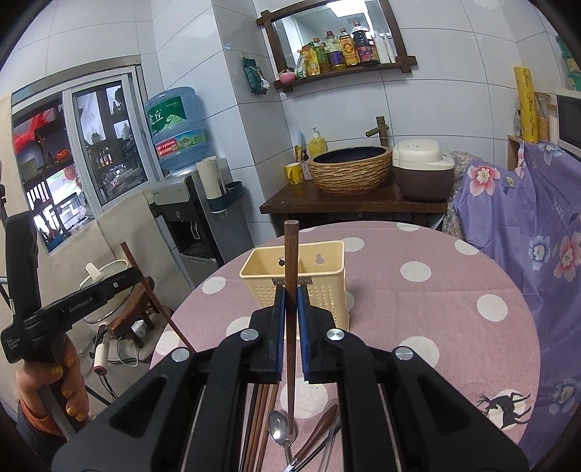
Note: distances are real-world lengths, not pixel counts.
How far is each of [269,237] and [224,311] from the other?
743 mm

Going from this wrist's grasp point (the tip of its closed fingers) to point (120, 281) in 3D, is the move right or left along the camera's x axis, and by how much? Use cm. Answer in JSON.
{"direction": "left", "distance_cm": 17.0}

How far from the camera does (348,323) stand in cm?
35.9

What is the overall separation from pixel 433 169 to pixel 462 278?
0.388 m

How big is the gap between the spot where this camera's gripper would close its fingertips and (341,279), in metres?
0.157

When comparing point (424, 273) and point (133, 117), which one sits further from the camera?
point (133, 117)

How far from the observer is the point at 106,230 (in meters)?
0.789

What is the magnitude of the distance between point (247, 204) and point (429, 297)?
37.88 inches

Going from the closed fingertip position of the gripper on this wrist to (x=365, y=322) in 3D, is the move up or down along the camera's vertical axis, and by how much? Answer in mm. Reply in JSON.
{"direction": "down", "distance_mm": 118}

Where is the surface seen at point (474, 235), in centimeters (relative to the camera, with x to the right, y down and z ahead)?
(61.7, 0.3, 56.2)

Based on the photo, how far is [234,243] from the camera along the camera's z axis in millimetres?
1133

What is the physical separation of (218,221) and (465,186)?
41.35 inches

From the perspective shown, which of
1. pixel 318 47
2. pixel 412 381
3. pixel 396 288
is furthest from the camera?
pixel 318 47

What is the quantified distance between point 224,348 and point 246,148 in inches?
39.87

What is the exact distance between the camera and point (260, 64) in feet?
3.150

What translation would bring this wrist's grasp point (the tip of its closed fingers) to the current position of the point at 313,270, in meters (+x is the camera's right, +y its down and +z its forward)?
(0.036, 0.020, 0.220)

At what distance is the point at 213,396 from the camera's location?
0.159 feet

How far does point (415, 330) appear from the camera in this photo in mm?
307

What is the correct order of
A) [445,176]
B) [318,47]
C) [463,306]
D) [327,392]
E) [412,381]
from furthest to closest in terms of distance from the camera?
[318,47]
[445,176]
[463,306]
[327,392]
[412,381]

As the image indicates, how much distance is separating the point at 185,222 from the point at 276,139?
25.73 inches

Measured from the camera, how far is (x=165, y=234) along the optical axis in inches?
43.00

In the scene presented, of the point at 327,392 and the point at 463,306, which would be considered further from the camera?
the point at 463,306

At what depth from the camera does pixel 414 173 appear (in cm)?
62.7

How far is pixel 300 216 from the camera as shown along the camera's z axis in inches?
42.79

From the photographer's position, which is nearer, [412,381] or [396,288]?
[412,381]

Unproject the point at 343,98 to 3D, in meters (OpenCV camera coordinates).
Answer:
(0.281, -0.724, 1.009)

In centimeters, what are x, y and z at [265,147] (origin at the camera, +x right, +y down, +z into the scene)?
(-12.6, -43.5, 105.2)
